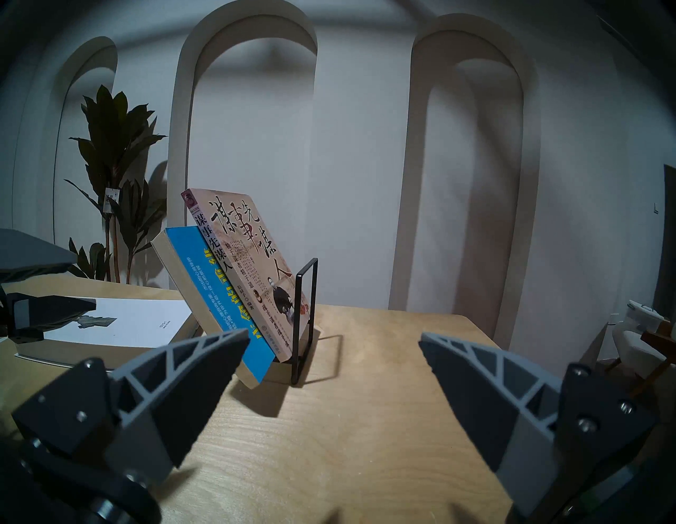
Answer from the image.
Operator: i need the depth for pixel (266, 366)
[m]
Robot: 0.27 m
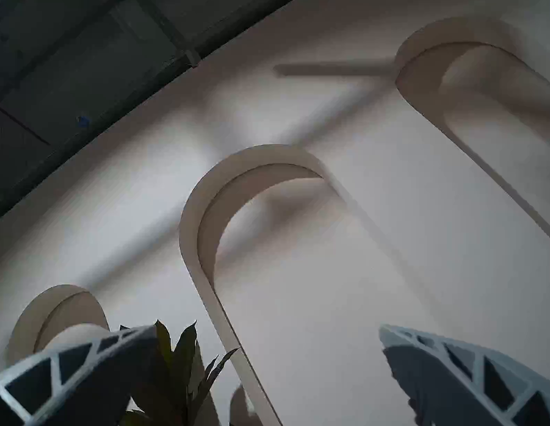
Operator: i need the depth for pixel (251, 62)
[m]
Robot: 1.99 m
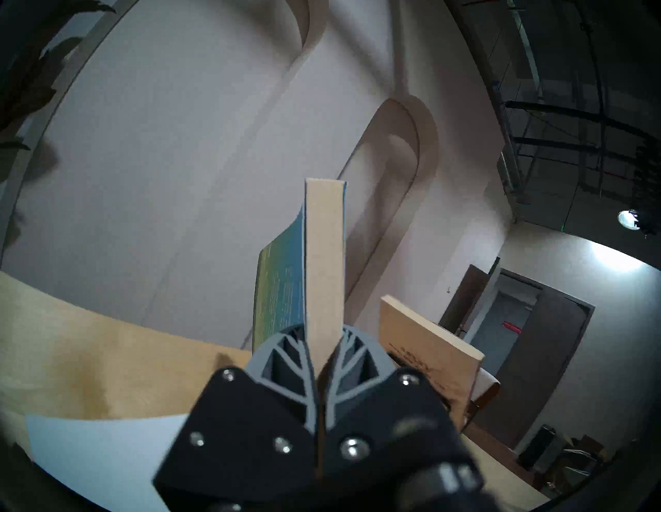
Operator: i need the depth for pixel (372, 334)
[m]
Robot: 2.04 m
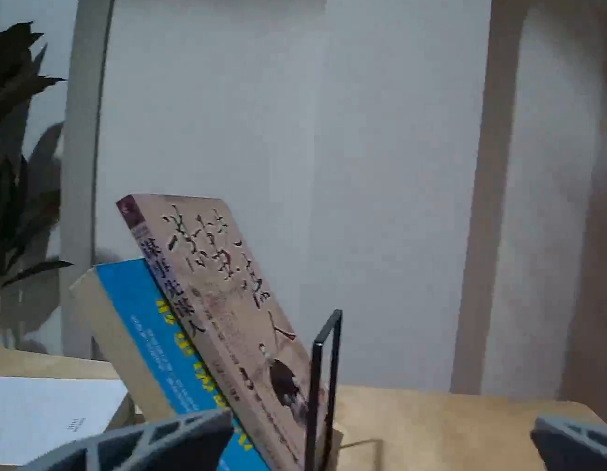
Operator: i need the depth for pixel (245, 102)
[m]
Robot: 1.60 m
